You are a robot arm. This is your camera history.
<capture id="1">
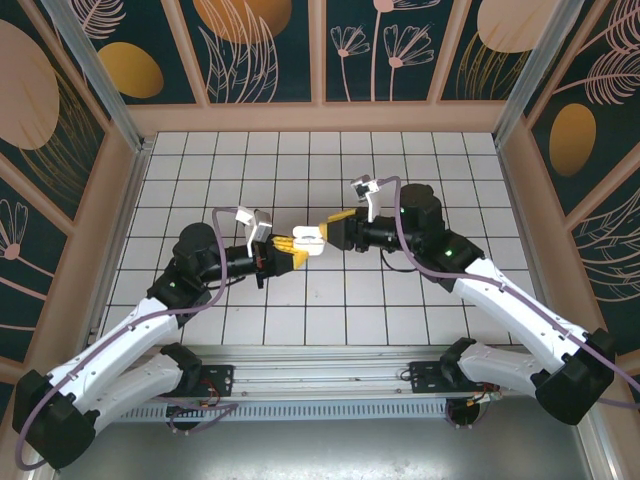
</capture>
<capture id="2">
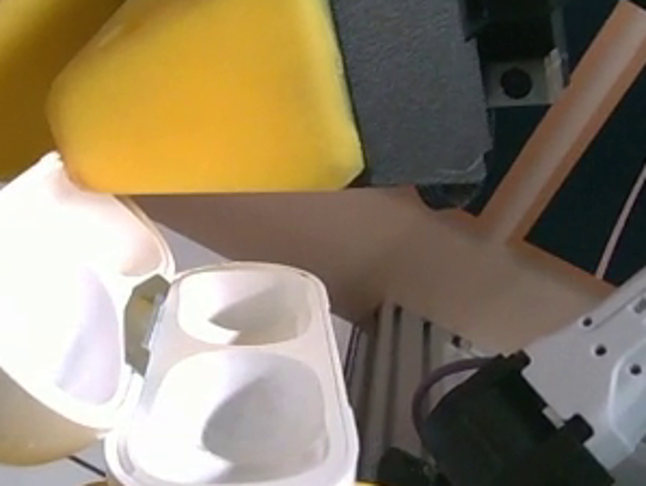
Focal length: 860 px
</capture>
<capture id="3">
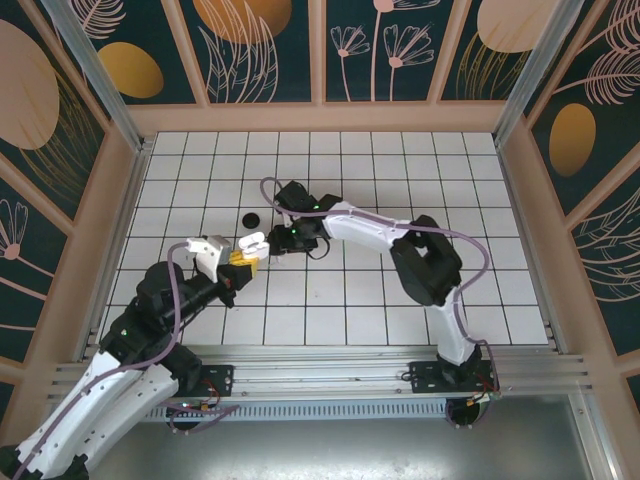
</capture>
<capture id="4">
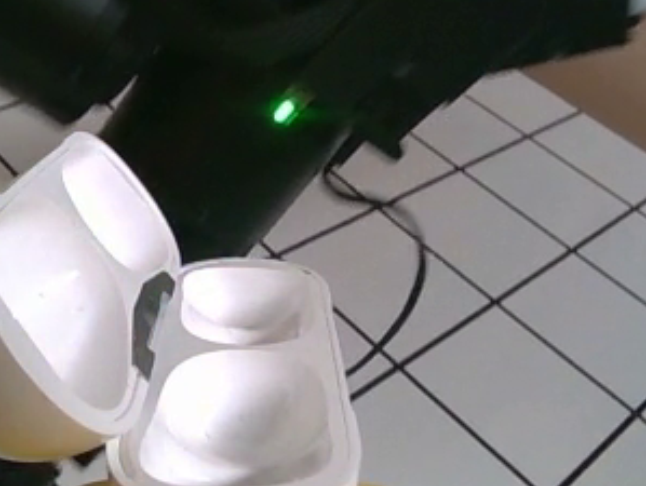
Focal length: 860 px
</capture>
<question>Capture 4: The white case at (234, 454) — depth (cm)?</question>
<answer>7.2</answer>
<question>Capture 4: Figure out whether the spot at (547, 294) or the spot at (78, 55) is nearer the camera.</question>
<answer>spot at (78, 55)</answer>
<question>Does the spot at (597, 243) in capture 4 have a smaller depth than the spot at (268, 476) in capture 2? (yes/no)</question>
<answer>no</answer>
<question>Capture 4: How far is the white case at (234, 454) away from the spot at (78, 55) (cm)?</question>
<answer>14.2</answer>
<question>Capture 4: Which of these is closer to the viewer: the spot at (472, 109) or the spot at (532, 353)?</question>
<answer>spot at (532, 353)</answer>
